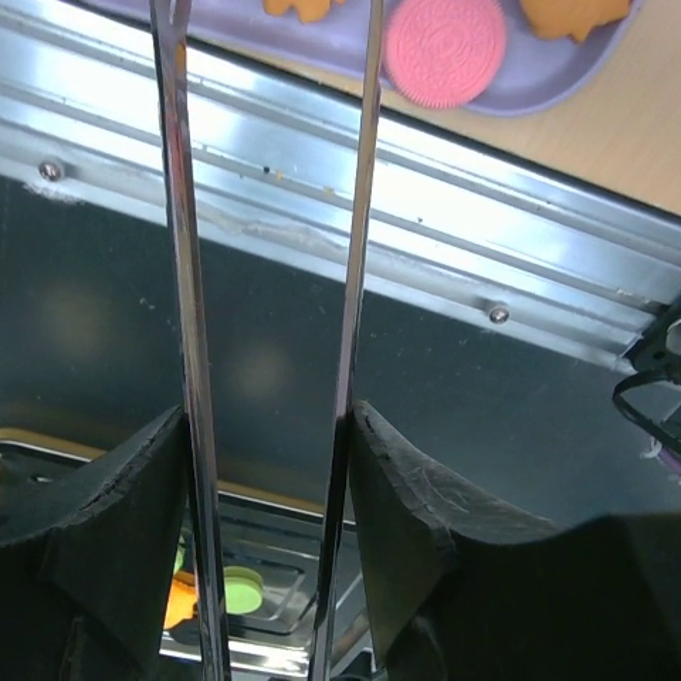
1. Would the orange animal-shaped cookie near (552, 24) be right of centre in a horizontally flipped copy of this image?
No.
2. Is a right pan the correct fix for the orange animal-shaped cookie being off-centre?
Yes.
